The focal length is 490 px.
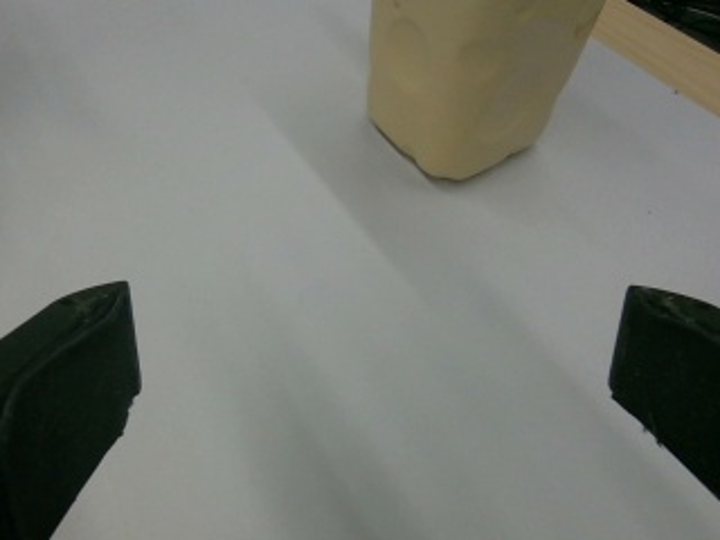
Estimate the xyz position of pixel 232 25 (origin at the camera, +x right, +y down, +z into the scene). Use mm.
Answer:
(-91, -174, 342)

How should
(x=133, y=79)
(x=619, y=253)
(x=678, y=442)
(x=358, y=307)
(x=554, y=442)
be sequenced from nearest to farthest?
(x=678, y=442), (x=554, y=442), (x=358, y=307), (x=619, y=253), (x=133, y=79)

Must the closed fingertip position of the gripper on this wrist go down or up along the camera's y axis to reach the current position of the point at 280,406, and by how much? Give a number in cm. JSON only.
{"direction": "down", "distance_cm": 4.7}

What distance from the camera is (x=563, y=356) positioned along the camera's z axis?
0.215m

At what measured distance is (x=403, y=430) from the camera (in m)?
0.194

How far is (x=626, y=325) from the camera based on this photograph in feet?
0.290

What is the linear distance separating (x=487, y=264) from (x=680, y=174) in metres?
0.130

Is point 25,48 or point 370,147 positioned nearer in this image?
point 370,147

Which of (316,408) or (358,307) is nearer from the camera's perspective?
(316,408)

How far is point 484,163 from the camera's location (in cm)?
25.6

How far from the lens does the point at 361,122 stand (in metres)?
0.292

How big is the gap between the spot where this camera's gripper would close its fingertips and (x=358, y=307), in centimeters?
11.1

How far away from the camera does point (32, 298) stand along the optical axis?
8.57 inches

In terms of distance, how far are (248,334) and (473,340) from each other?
0.325 feet

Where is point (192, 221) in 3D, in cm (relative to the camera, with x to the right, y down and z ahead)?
(-8.6, -2.5, 24.6)

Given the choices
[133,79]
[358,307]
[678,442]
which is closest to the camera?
[678,442]

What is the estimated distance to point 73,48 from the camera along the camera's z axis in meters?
0.321

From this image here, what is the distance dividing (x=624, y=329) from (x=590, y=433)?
0.421 feet

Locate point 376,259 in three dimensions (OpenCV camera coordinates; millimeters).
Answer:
(8, -5, 238)

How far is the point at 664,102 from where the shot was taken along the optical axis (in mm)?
311

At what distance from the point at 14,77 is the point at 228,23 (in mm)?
146

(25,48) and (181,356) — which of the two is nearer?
(181,356)

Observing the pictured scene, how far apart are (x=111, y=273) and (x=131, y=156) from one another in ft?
0.259

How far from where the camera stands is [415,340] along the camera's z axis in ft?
0.708

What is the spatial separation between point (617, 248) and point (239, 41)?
0.270m

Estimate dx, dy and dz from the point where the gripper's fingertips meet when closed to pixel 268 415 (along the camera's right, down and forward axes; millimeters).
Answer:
(-39, 50, 82)

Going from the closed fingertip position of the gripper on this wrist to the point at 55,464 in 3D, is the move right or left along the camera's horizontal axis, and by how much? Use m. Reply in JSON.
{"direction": "left", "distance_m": 0.042}
